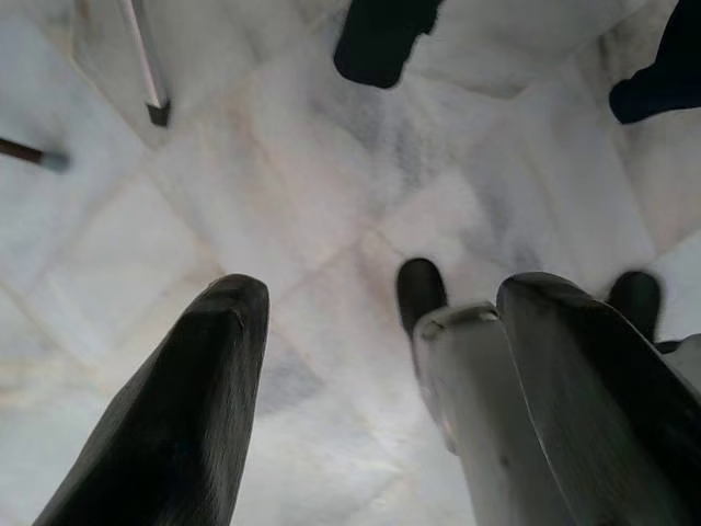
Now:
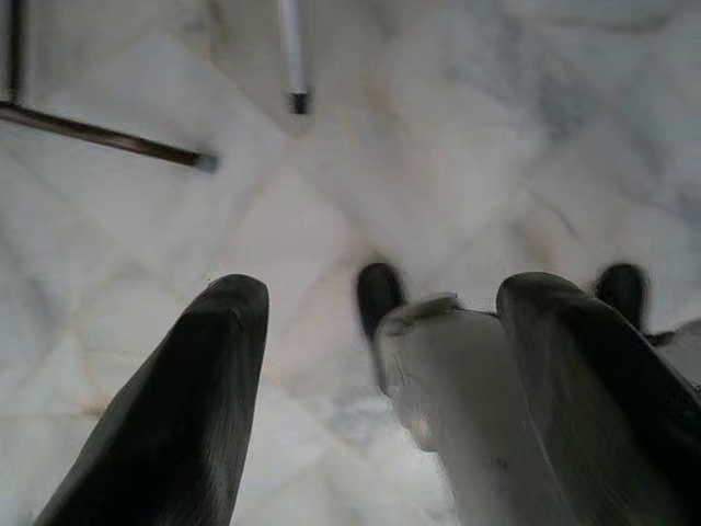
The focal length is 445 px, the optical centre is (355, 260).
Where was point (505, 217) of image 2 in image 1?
[351, 254]
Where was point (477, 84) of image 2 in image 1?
[337, 122]
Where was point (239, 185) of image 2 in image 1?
[89, 188]
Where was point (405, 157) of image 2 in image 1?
[260, 183]
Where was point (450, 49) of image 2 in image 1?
[315, 84]
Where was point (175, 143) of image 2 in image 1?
[27, 135]
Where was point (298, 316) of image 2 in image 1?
[136, 326]
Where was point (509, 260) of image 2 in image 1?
[349, 296]
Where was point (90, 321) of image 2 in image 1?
out of view
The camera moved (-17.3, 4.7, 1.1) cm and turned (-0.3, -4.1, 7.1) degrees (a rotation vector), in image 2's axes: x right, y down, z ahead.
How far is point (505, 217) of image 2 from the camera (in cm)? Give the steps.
Match in image 1: (351, 254)
Lens distortion: small
Without the rotation = (351, 254) rotated by (0.3, 4.1, -7.1) degrees = (382, 250)
Shift in x = 382 - 505 = -123 px
Pixels from centre = 382 - 355 = 27 px
Depth = (focal length · move right - pixels from centre · move ahead) / shift = (445 · (-17.3) - 27 · 1.1) / (-123) = (-7698.5 - 29.7) / (-123) = -7728.2 / (-123) = 62.8 cm
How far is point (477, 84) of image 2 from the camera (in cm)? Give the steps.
Match in image 1: (337, 122)
Lens distortion: small
Without the rotation = (337, 122) rotated by (0.3, 4.1, -7.1) degrees = (352, 121)
Shift in x = 352 - 477 = -125 px
Pixels from centre = 352 - 355 = -3 px
Depth = (focal length · move right - pixels from centre · move ahead) / shift = (445 · (-17.3) - (-3) · 1.1) / (-125) = (-7698.5 - (-3.3)) / (-125) = -7695.2 / (-125) = 61.6 cm
